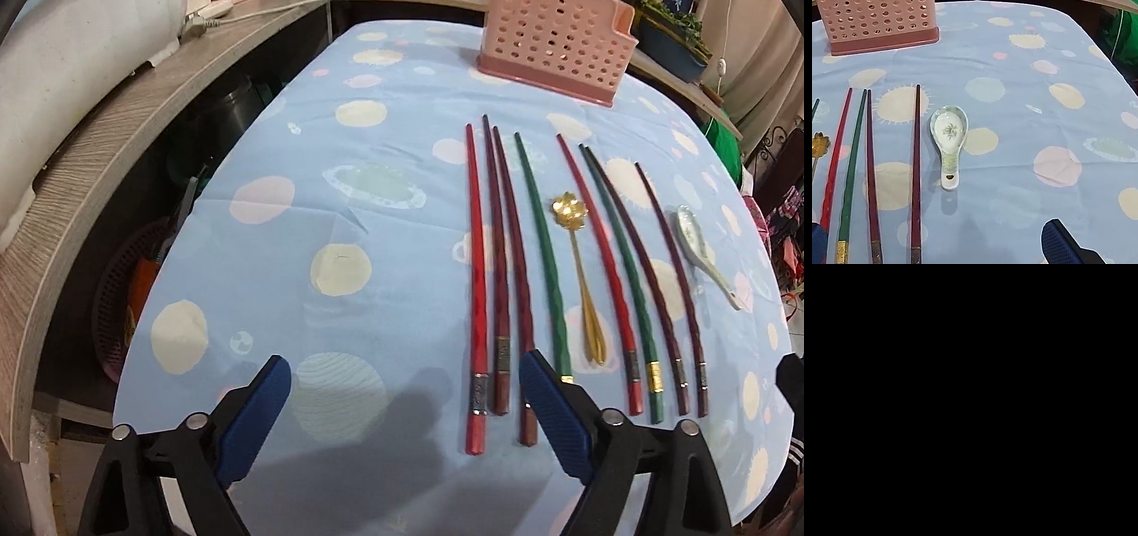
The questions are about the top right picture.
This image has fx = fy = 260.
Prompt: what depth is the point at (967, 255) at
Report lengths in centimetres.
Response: 18.1 cm

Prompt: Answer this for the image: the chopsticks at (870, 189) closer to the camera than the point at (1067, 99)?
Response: yes

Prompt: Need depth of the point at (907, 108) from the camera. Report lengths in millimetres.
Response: 290 mm

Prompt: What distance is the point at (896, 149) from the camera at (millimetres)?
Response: 249 mm

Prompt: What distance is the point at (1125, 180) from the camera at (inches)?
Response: 9.1 in

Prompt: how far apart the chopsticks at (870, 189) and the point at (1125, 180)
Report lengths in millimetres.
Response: 242 mm

